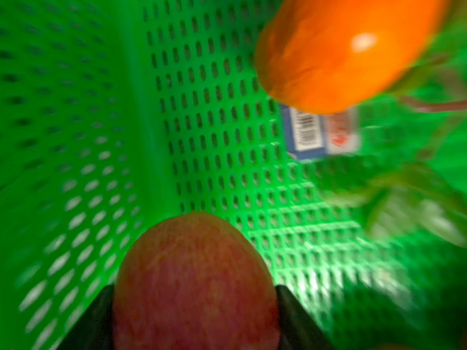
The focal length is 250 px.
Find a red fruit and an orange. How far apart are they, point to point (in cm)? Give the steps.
Red fruit: pixel (195, 310), depth ≈ 6.8 cm
Orange: pixel (357, 21), depth ≈ 7.7 cm
Offset in the image plane ≈ 9.3 cm
Depth offset = 7.7 - 6.8 = 0.9 cm
Distance = √(offset in the image plane² + depth offset²) = √(9.3² + 0.9²) = 9.3 cm
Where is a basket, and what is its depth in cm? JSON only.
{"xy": [36, 115], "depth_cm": 9.5}
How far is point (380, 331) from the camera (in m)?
0.148
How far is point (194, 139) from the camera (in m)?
0.149
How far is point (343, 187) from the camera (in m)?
0.137
